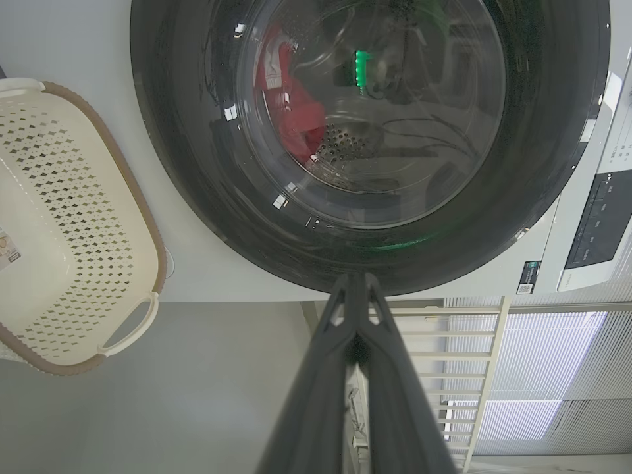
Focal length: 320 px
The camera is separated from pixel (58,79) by 16.3 in.
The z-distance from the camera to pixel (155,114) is 14.5 in.
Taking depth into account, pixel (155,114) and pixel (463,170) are 14.4 in apart.
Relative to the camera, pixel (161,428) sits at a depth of 28.0 in.
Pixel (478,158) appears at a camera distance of 14.3 in.
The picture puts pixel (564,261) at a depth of 16.9 in.
